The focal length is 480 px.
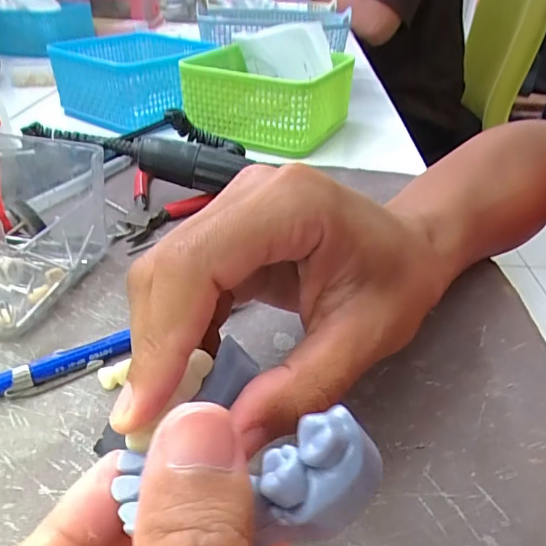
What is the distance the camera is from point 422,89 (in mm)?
1108

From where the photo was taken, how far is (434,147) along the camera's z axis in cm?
124.2

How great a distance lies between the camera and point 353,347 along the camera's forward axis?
0.149 metres

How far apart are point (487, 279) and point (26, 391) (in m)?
0.234

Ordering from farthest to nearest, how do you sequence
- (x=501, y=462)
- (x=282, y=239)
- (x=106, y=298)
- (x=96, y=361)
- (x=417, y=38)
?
(x=417, y=38)
(x=106, y=298)
(x=96, y=361)
(x=501, y=462)
(x=282, y=239)

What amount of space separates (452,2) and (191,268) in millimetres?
1176

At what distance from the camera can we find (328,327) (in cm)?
15.0

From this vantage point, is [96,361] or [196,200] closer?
[96,361]

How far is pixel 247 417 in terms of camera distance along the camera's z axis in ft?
0.429

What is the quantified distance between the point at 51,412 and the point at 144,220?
0.139m

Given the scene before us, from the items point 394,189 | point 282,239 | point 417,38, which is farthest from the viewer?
point 417,38

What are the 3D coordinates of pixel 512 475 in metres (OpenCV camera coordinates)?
(0.086, 0.072, 0.173)

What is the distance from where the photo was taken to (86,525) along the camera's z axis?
0.107m

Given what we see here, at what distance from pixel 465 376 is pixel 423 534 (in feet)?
0.252

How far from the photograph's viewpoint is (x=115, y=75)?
417 mm

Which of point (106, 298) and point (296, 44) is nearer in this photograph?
point (106, 298)

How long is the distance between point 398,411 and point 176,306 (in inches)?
4.49

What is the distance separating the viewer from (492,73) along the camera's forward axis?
1.336 metres

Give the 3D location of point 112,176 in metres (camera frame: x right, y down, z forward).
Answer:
(-0.125, -0.075, 0.374)

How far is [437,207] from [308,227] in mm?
110

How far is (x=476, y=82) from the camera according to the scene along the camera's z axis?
50.58 inches

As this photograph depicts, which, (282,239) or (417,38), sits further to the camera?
(417,38)

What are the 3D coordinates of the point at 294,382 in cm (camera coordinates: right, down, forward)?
(0.6, 3.1, 13.6)
